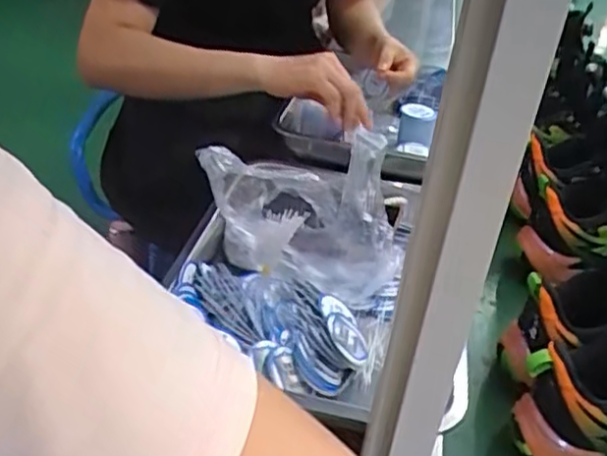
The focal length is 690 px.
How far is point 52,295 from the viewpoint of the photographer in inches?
7.66

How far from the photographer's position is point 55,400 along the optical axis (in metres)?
0.195

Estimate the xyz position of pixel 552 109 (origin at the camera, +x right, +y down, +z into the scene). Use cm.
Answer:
(36.8, -17.5, 101.5)

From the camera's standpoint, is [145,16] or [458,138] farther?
[145,16]

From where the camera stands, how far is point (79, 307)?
198 mm

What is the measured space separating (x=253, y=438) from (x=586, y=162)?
68.1cm

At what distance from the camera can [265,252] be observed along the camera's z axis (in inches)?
25.52

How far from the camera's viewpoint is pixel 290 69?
0.832 metres

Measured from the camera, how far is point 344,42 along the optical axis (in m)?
1.177

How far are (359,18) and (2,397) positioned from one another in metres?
1.016

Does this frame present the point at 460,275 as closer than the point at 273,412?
No

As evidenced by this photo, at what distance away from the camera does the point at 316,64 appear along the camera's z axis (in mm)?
807

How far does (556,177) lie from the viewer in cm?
79.2

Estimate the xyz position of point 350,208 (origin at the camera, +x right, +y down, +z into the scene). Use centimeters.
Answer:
(4.2, -1.7, 61.9)

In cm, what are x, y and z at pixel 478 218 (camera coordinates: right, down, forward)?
(10.5, -0.6, 41.3)

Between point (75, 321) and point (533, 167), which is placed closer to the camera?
point (75, 321)

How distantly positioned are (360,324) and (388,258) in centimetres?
6.6

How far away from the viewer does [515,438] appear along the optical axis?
1.842 ft

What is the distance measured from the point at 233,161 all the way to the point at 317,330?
0.551 ft

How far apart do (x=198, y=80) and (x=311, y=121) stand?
153mm

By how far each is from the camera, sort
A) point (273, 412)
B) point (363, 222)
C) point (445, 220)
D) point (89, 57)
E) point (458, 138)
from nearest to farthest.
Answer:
1. point (273, 412)
2. point (458, 138)
3. point (445, 220)
4. point (363, 222)
5. point (89, 57)

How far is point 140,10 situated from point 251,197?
327 mm

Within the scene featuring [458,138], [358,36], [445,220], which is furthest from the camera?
[358,36]
